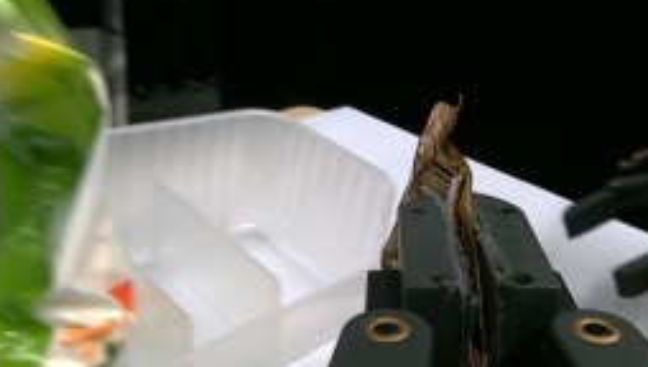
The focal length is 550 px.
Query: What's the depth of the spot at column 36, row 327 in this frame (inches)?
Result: Roughly 8.4 inches
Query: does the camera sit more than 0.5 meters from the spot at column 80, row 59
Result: No
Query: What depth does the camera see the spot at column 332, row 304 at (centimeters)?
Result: Roughly 31.0 centimeters
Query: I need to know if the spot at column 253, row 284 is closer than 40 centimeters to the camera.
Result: Yes
